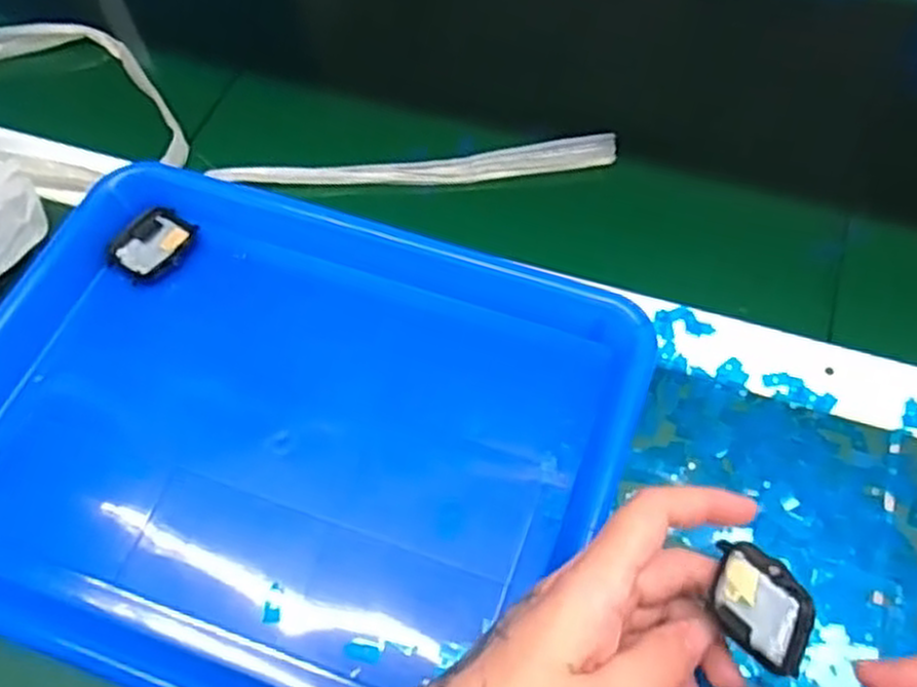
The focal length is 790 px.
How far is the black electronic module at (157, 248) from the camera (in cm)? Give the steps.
Opposite edges: (124, 273), (182, 218)
True size ~ 4.6 cm
Size in the image = sqrt((182 - 124)**2 + (273 - 218)**2) = 80 px
Depth = focal length * true size / size in the image = 790 * 4.6 / 80 = 45.4 cm
